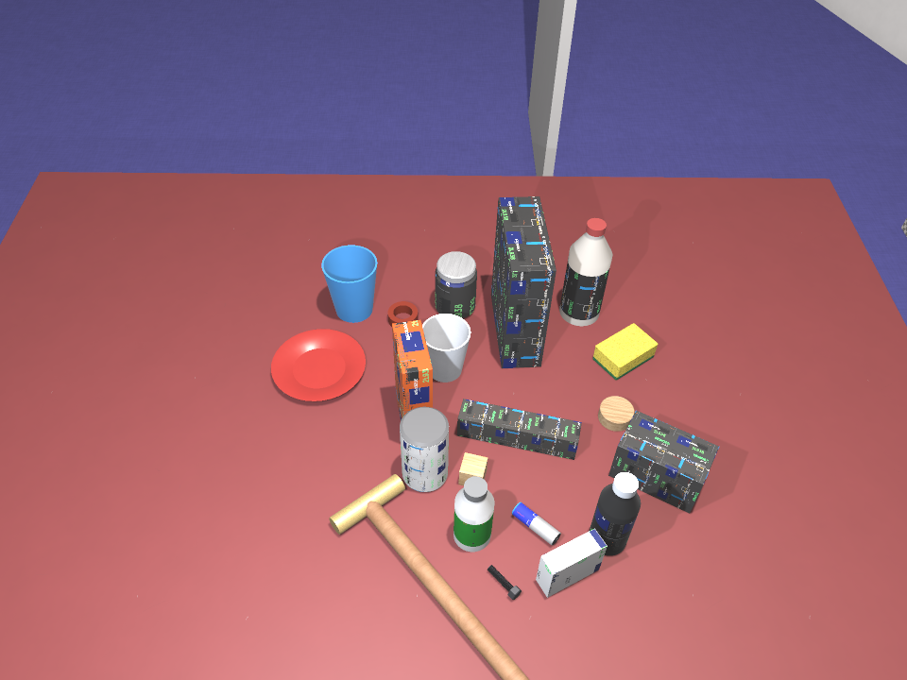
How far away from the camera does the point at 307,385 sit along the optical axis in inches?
49.29

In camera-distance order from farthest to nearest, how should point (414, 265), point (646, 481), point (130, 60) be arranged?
point (130, 60), point (414, 265), point (646, 481)

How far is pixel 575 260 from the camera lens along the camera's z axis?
4.128ft

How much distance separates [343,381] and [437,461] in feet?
0.82

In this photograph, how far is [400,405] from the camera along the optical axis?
118.1 centimetres

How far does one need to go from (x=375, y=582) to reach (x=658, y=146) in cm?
238.4

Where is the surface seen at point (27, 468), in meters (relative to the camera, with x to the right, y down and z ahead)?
(-0.613, 0.186, 1.148)

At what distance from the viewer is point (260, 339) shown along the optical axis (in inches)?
51.95

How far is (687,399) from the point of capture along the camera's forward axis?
1252 mm

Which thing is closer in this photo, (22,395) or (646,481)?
(646,481)

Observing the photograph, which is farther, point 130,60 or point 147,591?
point 130,60

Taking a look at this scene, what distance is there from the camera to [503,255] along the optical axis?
3.959 feet

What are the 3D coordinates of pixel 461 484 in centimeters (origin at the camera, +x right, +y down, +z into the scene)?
(1.1, 20.6, 114.0)

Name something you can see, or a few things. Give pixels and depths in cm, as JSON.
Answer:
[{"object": "box", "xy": [519, 429], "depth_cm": 115.3}]

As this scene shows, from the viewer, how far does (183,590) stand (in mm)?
1031

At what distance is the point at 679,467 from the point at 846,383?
15.63 inches

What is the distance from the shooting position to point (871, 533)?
1.10m

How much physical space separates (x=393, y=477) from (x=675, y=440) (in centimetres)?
39.6
